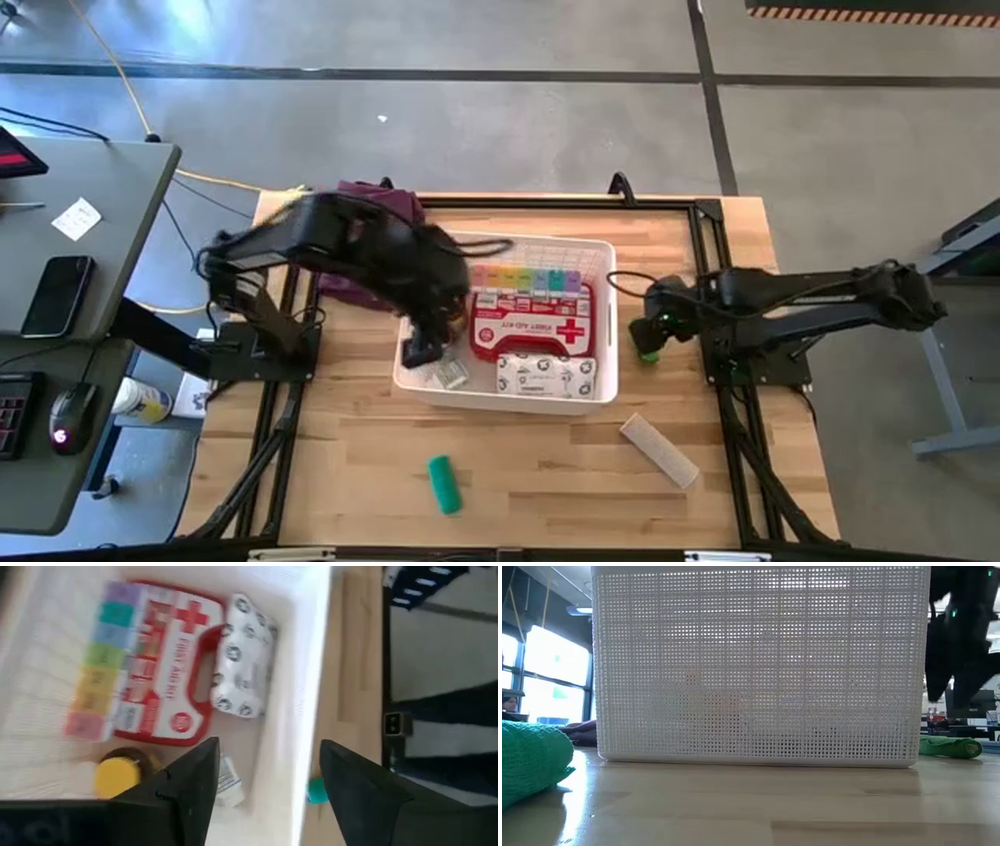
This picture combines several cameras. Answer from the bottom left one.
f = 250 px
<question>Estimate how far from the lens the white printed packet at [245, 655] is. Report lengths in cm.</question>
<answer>Around 38.9 cm.</answer>
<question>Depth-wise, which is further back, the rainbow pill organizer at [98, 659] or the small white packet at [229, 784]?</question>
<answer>The small white packet.</answer>
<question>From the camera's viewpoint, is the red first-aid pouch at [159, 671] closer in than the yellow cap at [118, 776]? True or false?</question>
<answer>False.</answer>
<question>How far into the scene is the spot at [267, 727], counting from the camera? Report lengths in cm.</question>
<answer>Around 40.9 cm.</answer>
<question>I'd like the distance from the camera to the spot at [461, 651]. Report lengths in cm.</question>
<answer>Estimated at 155.8 cm.</answer>
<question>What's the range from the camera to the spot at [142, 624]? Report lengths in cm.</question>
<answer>That's 37.3 cm.</answer>
